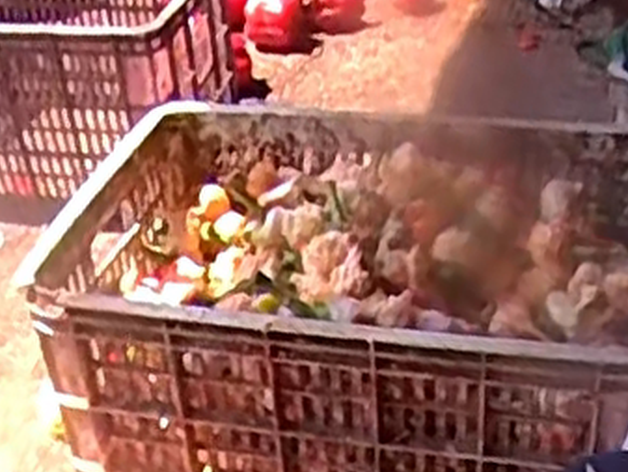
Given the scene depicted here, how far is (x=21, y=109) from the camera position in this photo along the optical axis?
4.704 ft

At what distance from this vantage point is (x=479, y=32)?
1921 mm

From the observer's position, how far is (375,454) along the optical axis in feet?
2.772

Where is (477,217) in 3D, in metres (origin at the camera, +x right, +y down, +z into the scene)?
(0.153, -0.017, 0.970)

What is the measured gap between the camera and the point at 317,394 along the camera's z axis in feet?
2.706

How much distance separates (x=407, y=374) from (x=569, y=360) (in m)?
0.121

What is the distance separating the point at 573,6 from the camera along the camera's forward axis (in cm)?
163.4

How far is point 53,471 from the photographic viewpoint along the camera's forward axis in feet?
3.556

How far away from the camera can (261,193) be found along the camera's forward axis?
3.559 ft

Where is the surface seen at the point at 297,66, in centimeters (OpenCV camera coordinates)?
(-3.0, -31.4, 194.8)

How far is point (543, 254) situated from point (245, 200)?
33.1 centimetres

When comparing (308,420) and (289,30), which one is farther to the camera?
(289,30)

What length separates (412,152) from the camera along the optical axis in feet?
3.376

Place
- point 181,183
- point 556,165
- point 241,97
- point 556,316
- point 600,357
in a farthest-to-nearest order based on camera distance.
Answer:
point 241,97, point 181,183, point 556,165, point 556,316, point 600,357

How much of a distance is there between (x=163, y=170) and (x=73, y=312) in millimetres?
306

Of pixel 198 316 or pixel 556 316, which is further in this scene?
pixel 556 316

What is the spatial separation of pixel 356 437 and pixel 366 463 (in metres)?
0.030

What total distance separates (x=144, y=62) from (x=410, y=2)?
1028 mm

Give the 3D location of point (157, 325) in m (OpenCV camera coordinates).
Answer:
(-0.120, 0.069, 0.813)

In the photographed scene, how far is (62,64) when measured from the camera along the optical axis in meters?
1.365

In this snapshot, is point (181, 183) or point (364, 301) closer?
point (364, 301)

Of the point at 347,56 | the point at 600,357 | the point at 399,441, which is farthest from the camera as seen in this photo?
the point at 347,56

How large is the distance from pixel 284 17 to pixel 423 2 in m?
0.328
